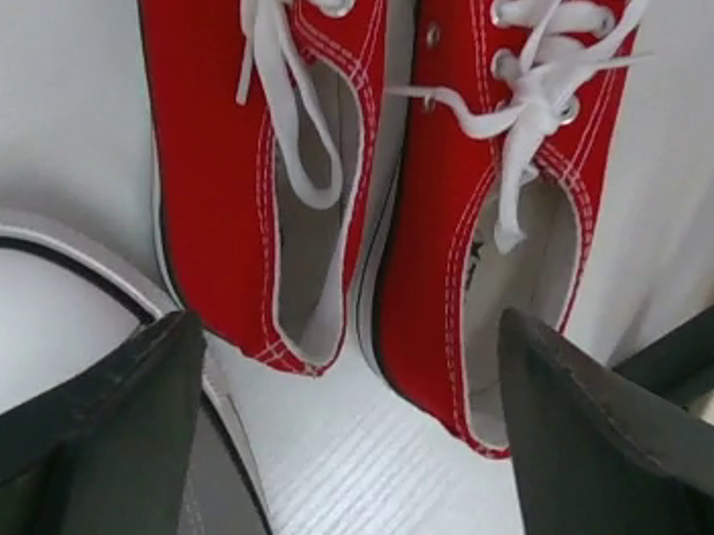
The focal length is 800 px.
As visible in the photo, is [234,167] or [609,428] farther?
[234,167]

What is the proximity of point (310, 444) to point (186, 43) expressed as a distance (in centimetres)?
14.6

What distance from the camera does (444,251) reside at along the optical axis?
0.233 metres

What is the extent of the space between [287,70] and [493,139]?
6.3 cm

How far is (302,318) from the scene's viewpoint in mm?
221

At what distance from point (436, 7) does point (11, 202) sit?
0.149 m

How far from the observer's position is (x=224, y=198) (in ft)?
0.747

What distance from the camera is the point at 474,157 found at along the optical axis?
0.763ft

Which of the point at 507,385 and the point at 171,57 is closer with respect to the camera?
the point at 507,385

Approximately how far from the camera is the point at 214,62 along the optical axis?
225 millimetres

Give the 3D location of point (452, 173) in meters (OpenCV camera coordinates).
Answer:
(0.028, -0.028, 0.234)

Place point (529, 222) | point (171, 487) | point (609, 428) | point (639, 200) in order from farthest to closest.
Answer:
point (639, 200), point (529, 222), point (171, 487), point (609, 428)

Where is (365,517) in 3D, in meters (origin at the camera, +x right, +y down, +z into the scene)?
(0.003, 0.092, 0.298)

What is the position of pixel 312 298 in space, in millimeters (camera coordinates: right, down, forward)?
(-13, 8, 223)

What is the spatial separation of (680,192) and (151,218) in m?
0.203

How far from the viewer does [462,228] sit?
0.759 feet

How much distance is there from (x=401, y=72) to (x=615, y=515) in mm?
206

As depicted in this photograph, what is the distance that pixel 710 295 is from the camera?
1.058 feet

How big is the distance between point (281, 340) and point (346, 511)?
0.374 ft

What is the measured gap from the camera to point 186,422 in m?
0.135

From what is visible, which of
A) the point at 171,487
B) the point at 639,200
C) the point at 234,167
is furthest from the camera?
the point at 639,200

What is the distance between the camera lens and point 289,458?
28.8 centimetres

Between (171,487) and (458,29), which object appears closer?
(171,487)
